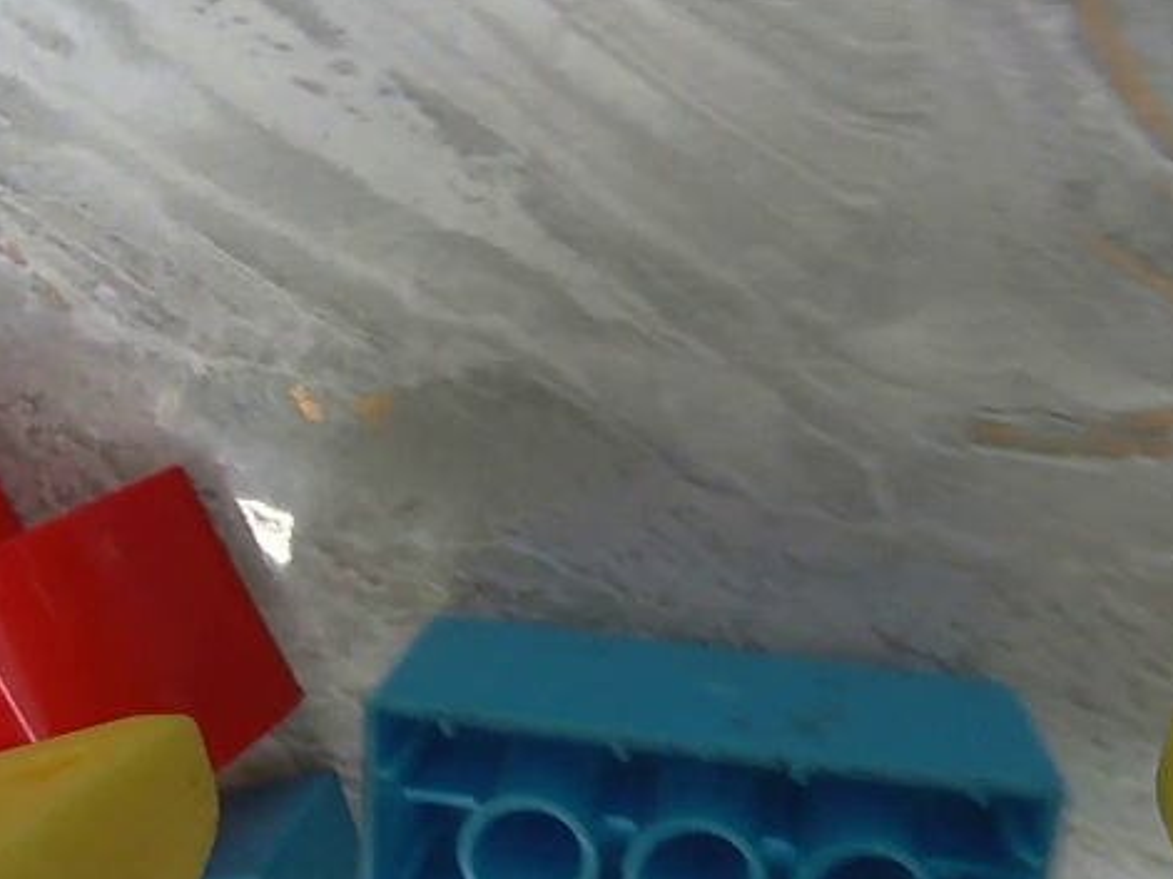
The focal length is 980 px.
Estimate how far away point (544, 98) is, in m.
0.101
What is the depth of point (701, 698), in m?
0.095
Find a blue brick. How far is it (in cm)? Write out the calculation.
Location: (598, 808)
Endpoints: (367, 799), (1062, 799)
Apparent span = 1062 - 367 = 695 px
Real span ≈ 6.4 cm
Distance from the camera = focal length * real span / apparent span = 980 * 6.4 / 695 = 9.0 cm
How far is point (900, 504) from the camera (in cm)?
10.5
